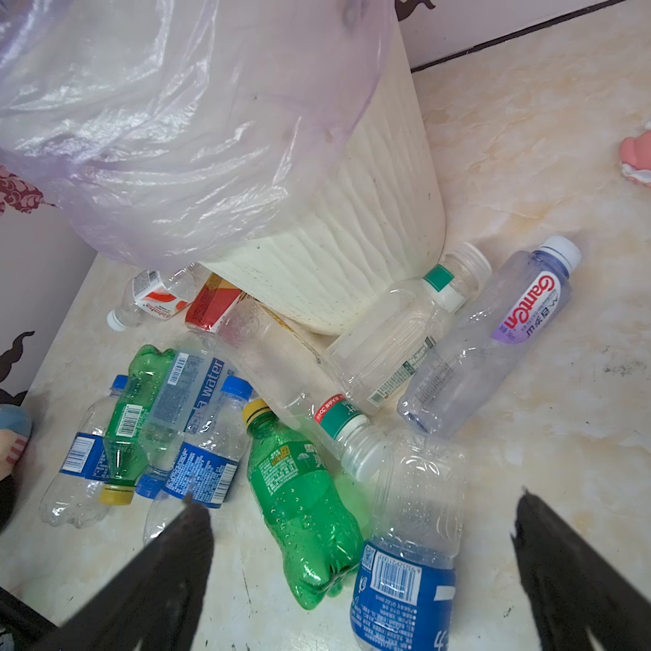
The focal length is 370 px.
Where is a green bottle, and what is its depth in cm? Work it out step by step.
Location: (313, 527)
Endpoints: (263, 512), (334, 485)
Apparent size = √((334 − 263)² + (512 − 485)²) = 76 px
Real size ≈ 5.8 cm
Depth = focal length × real size / apparent size = 370 × 5.8 / 76 = 28.2 cm
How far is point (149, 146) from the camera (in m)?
0.161
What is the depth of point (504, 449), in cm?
28.6
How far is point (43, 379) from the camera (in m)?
0.623
